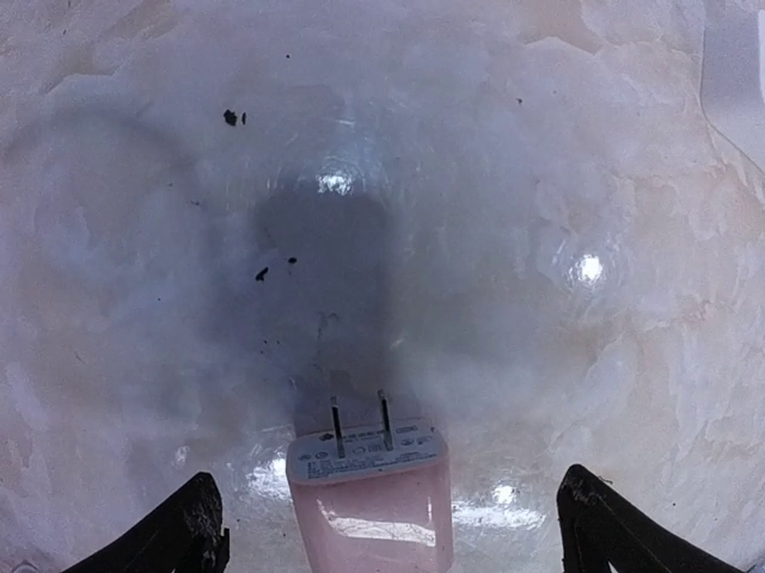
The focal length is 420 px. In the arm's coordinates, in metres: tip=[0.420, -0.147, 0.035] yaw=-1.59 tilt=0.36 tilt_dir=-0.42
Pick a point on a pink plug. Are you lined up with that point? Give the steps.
Pink plug: pixel (371, 490)
Where the gripper would land: (389, 495)
Gap right in the image ≈ -0.004 m
Gap up in the image ≈ 0.003 m
Image right, in the arm's axes = (cos(yaw), sin(yaw)) = (cos(-1.59), sin(-1.59)) = (-0.019, -1.000)
Image up, in the arm's axes = (-sin(yaw), cos(yaw)) = (1.000, -0.019)
Move = gap right × image right + gap up × image up = -0.004 × (-0.019, -1.000) + 0.003 × (1.000, -0.019) = (0.003, 0.004) m
New position = tip + move = (0.420, -0.147) + (0.003, 0.004) = (0.423, -0.143) m
Length of the move = √(0.003² + 0.004²) = 0.005 m
Lined up (within 0.02 m)? 0.005 < 0.02, so yes
